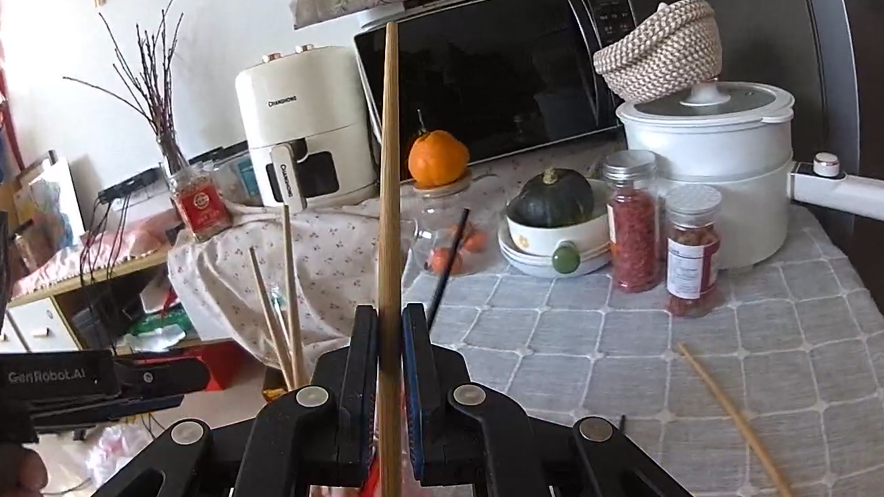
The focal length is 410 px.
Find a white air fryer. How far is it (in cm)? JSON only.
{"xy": [302, 104], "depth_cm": 66.2}
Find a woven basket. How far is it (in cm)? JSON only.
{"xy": [673, 53], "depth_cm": 32.2}
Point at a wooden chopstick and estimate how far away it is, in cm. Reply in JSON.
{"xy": [276, 331], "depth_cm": 24.7}
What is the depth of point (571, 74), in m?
0.566
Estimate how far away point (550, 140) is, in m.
0.605
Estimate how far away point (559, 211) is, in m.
0.453
